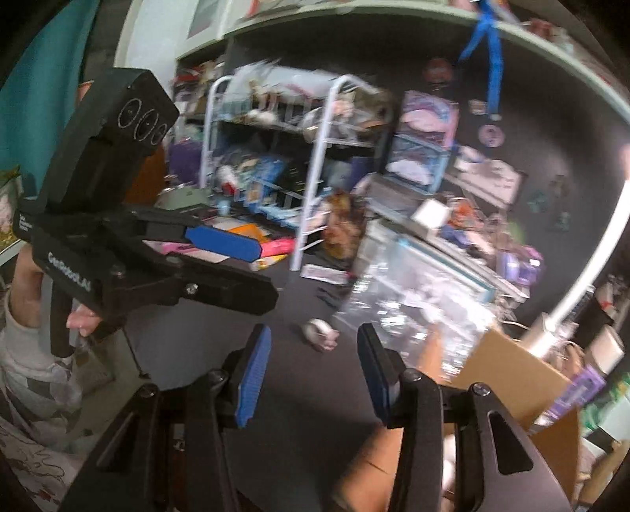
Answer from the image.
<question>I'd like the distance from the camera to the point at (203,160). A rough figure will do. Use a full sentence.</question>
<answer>The range from the camera to the point at (203,160) is 53 centimeters.</answer>
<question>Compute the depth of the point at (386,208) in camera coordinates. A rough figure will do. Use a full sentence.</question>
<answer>The range from the camera to the point at (386,208) is 41 centimeters.</answer>
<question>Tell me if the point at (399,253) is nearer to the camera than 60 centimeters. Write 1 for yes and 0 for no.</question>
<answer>1</answer>
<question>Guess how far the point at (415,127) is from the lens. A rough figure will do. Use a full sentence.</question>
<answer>The distance from the camera to the point at (415,127) is 33 centimeters.</answer>
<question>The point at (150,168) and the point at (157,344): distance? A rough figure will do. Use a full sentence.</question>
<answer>The segment joining the point at (150,168) and the point at (157,344) has a length of 30 centimeters.</answer>
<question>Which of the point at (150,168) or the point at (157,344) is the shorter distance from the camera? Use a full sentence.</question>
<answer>Comparing the point at (150,168) and the point at (157,344), the smaller distance from the camera belongs to the point at (157,344).</answer>
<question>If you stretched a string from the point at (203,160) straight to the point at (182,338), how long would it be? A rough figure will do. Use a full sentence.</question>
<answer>Measured in 3D, the distance from the point at (203,160) to the point at (182,338) is 45 centimeters.</answer>
